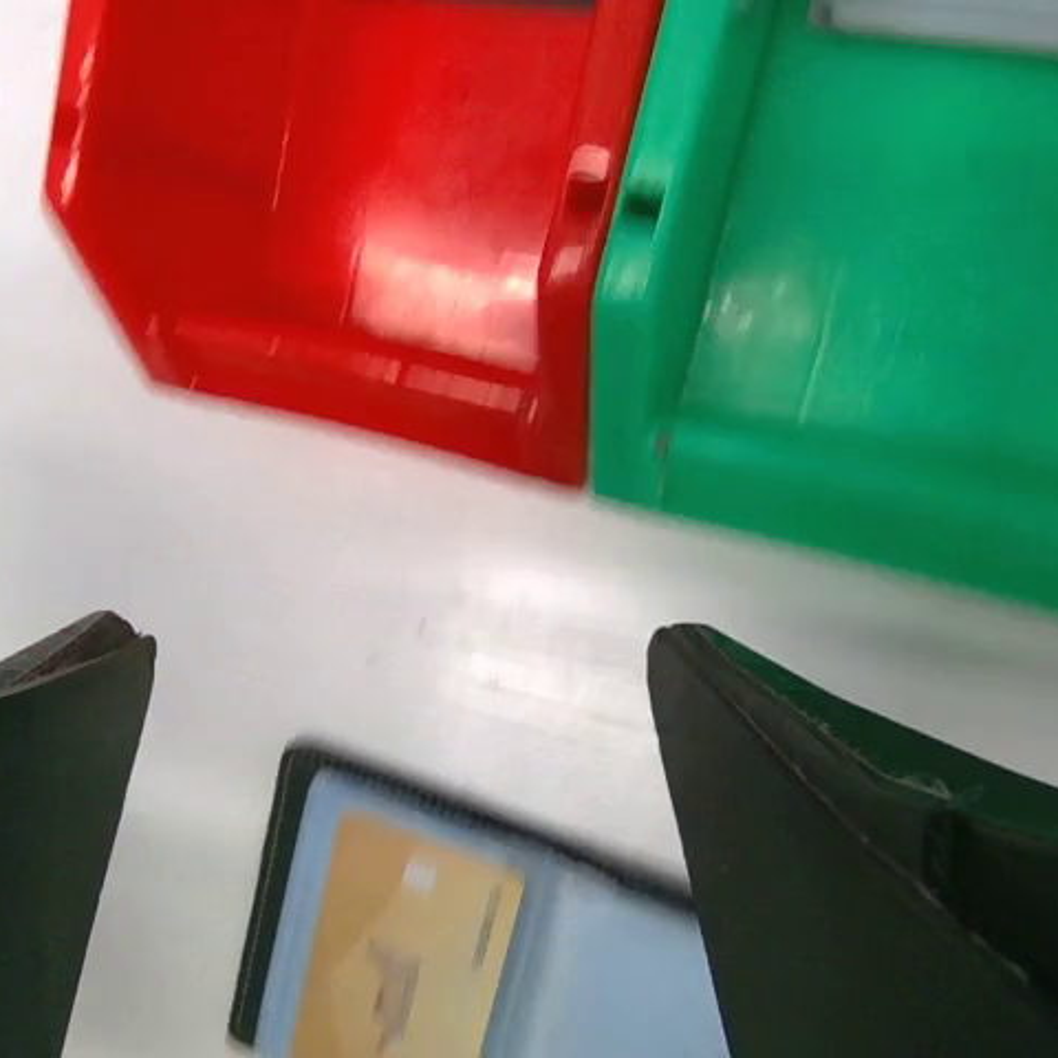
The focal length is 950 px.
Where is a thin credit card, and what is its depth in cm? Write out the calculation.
Position in the image: (415, 926)
Endpoints: (316, 932), (502, 971)
Span in pixels = √((502 − 316)² + (971 − 932)²) = 190 px
Actual span ≈ 5.5 cm
Depth = focal length × actual span / span in pixels = 950 × 5.5 / 190 = 27.5 cm
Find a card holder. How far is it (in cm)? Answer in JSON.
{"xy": [602, 990], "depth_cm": 25.0}
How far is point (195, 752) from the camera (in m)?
0.295
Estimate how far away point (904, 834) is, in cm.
7.4
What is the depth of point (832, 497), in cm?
18.3
